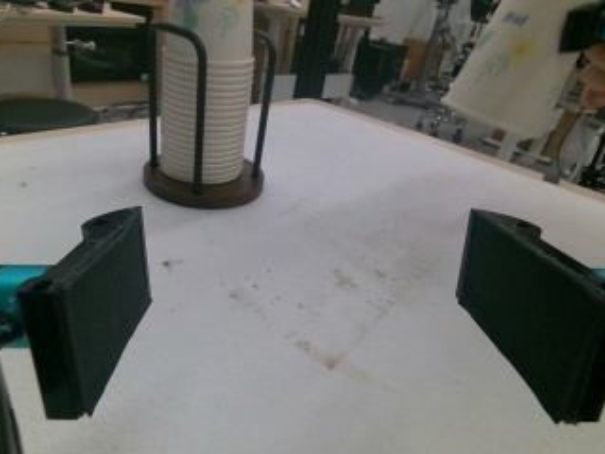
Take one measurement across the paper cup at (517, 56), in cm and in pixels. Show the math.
Real span ~ 5.6 cm
Endpoints: (479, 43), (568, 74)
Apparent span = sqrt((568 - 479)**2 + (74 - 43)**2) = 94 px
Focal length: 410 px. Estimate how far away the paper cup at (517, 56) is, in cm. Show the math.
Depth = focal length * real span / apparent span = 410 * 5.6 / 94 = 24.4 cm
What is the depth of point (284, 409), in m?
0.183
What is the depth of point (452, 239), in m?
0.352
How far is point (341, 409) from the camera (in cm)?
18.7
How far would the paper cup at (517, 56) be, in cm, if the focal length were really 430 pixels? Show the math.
Depth = focal length * real span / apparent span = 430 * 5.6 / 94 = 25.6 cm
